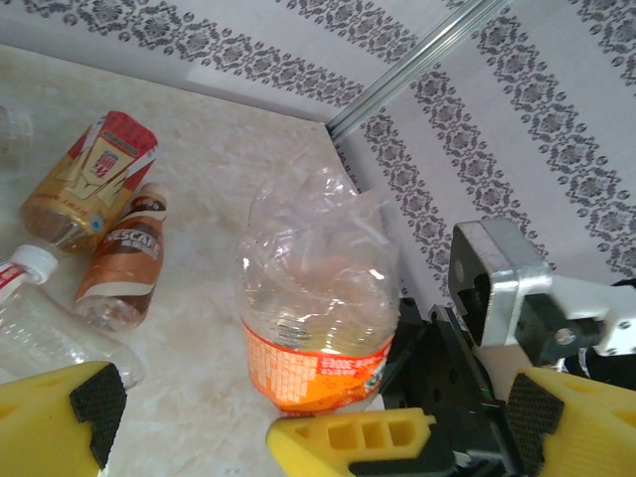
Estimate the extra distance from the camera to the desk at <229, 159> compared with point <219, 343>. In centimeters, please. Use a full sentence.
In this image, the desk at <229, 159> is behind point <219, 343> by roughly 14.2 centimeters.
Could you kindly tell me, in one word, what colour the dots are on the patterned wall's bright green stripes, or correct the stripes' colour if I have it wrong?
Grey
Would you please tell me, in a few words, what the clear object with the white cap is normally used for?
Holding drinks
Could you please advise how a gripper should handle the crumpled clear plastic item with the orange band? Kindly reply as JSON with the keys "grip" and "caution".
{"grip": "Close gently around the sides with light, even force", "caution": "The thin plastic is flexible and may deform or slip if squeezed hard"}
What depth does the camera see the brown-labelled bottle at <124, 258> at, in centimeters? Use a full sentence.
The brown-labelled bottle at <124, 258> is at a depth of 33.3 centimeters.
